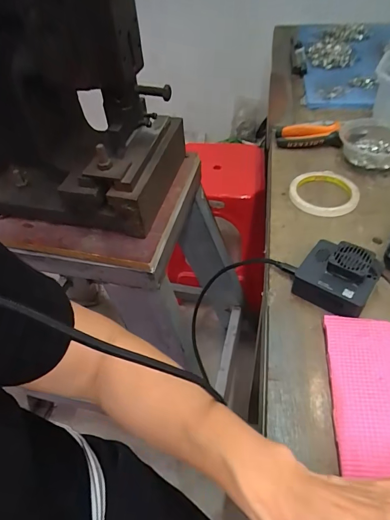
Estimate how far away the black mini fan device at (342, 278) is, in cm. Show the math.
Edge pixels: (303, 260), (371, 293)
Physical size ≈ 8.5 cm
Size in pixels = sqrt((371 - 303)^2 + (293 - 260)^2) = 76 px
Focal length ≈ 350 px
Depth = focal length * physical size / size in pixels = 350 * 8.5 / 76 = 39.1 cm
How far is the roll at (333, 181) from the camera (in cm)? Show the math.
Edge pixels: (288, 194), (360, 194)
Physical size ≈ 10.7 cm
Size in pixels = 360 - 288 = 72 px
Depth = focal length * physical size / size in pixels = 350 * 10.7 / 72 = 52.0 cm
